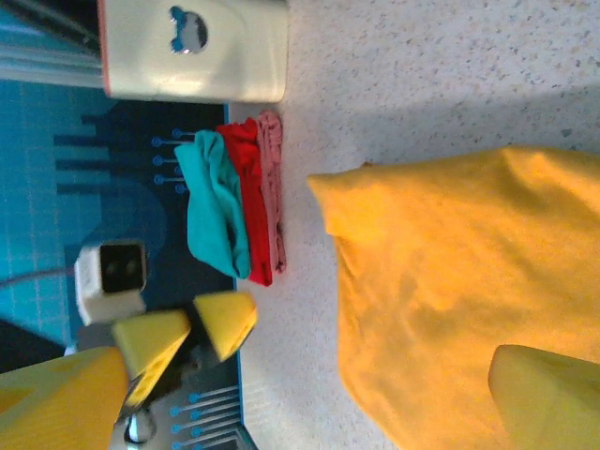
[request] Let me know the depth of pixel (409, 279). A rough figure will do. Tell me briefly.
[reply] Around 9 inches.
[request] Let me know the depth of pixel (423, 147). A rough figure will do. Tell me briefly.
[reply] Around 10 inches.
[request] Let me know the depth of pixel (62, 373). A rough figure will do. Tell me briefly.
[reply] Around 3 inches.
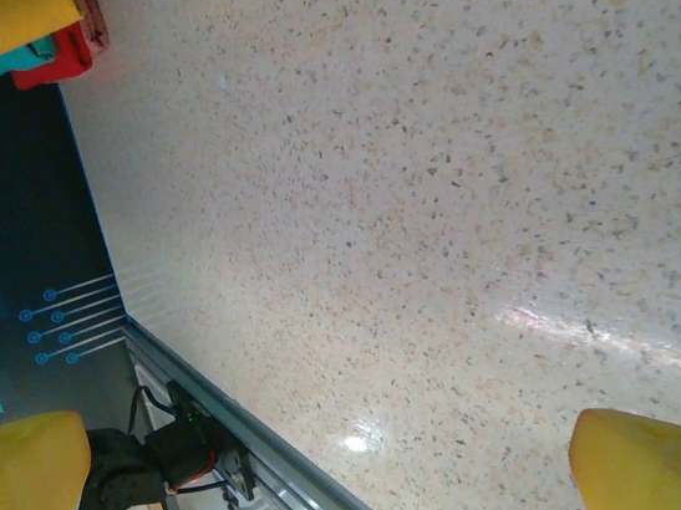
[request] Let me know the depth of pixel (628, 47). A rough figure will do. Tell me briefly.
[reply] Around 5 inches.
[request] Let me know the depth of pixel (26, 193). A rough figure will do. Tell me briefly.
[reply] Around 26 inches.
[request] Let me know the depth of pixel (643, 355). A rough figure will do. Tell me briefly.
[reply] Around 6 inches.
